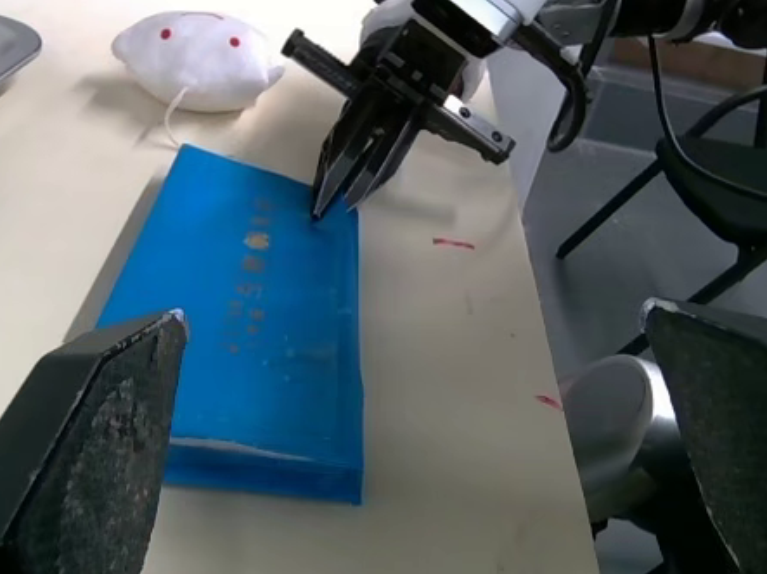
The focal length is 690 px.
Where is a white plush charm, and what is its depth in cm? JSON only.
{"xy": [203, 61], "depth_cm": 35.7}
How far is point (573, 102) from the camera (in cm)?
33.7
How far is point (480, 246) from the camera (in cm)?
30.9
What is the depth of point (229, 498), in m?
0.185
